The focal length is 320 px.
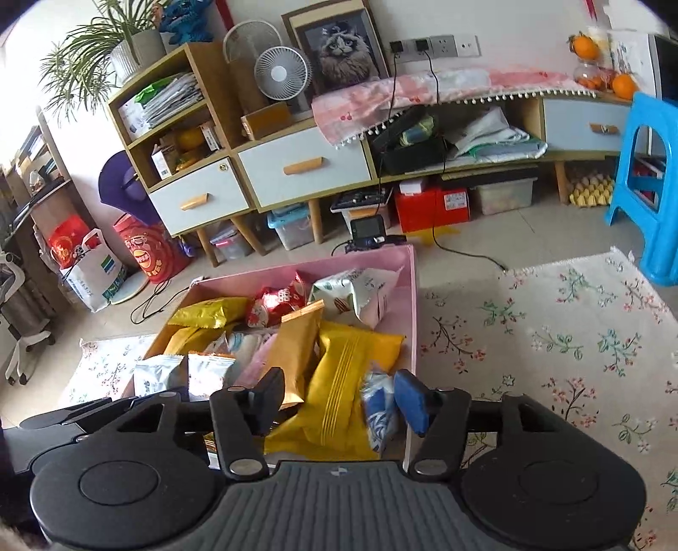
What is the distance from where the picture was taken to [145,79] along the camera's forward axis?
673 mm

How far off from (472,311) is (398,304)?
0.06m

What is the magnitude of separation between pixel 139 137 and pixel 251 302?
951 mm

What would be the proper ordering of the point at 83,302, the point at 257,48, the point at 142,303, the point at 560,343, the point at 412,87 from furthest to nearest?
the point at 83,302
the point at 142,303
the point at 257,48
the point at 412,87
the point at 560,343

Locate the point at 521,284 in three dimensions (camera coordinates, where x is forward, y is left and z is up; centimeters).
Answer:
(25.3, -16.5, 1.4)

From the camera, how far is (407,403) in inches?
4.12

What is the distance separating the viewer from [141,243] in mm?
1133

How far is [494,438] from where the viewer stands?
6.59 inches

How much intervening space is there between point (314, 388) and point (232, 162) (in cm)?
88.3

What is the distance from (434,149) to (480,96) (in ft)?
0.70

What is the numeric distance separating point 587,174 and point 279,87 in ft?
3.70

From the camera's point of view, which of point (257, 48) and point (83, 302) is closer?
point (257, 48)

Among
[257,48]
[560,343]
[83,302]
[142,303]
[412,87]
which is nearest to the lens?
[560,343]

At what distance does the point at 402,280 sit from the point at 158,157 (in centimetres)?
102.1

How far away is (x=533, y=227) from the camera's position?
2.662 ft

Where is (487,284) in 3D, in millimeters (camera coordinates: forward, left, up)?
(268, -134, 14)

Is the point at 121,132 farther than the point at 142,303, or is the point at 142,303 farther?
the point at 142,303

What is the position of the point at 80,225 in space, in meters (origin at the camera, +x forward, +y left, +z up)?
(1.147, 1.309, 0.375)

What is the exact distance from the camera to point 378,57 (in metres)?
0.81

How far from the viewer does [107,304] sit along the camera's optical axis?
1.33 meters

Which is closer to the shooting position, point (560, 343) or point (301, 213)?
point (560, 343)

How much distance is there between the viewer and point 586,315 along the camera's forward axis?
205 mm

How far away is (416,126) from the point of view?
2.383 feet
